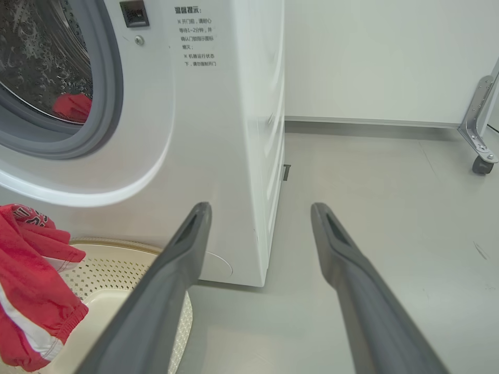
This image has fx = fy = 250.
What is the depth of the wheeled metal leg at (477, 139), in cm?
75.6
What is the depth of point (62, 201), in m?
0.402
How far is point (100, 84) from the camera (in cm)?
27.0
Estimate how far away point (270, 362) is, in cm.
42.3
